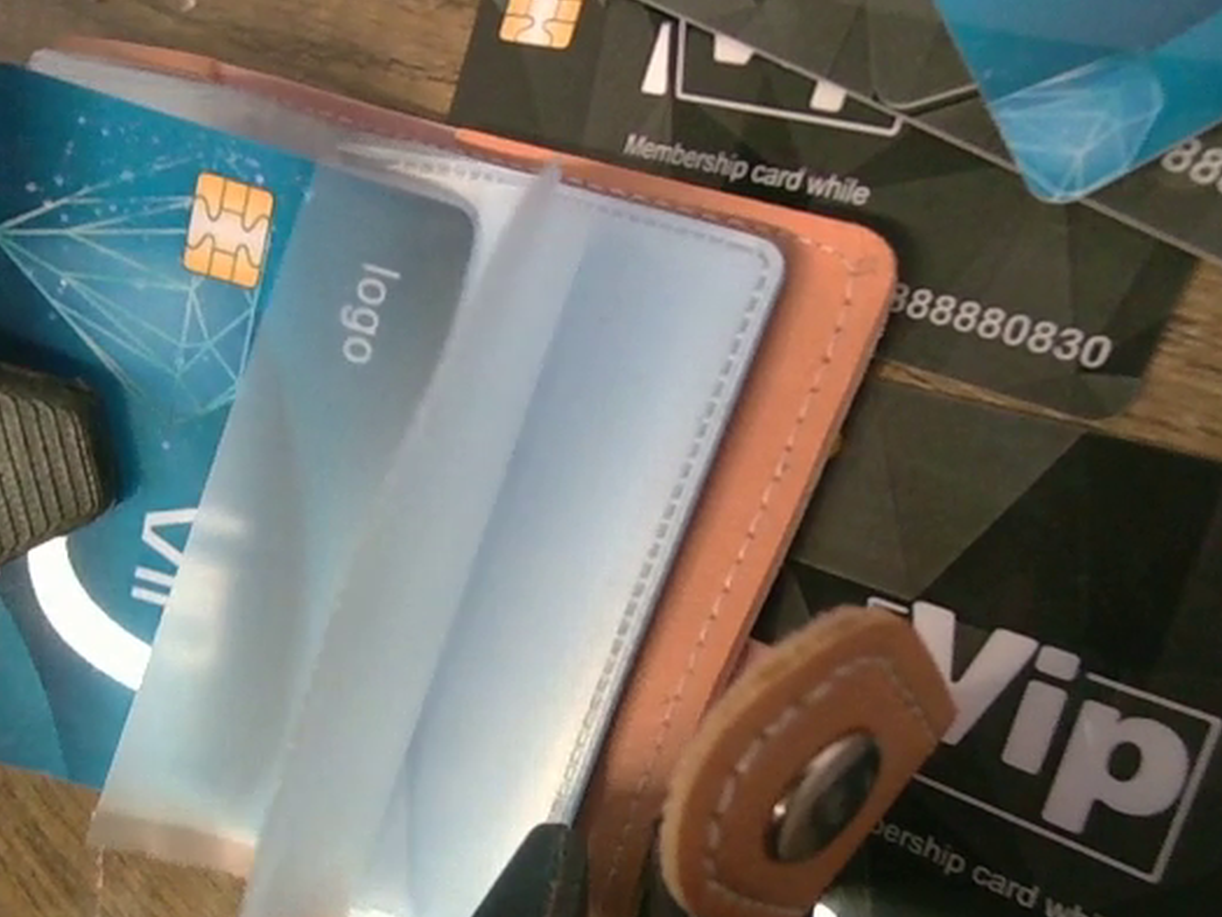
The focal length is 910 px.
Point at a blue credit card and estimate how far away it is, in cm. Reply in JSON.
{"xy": [124, 234], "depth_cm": 10.0}
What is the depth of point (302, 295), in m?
0.104
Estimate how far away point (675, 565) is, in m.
0.089
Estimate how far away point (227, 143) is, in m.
0.098
